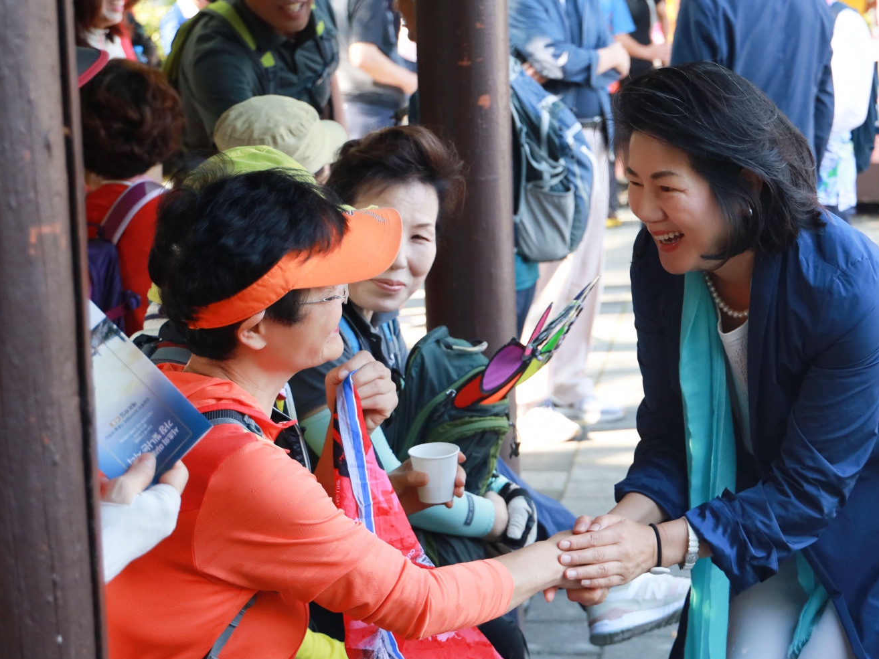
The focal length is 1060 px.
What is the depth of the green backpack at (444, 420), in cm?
242.2
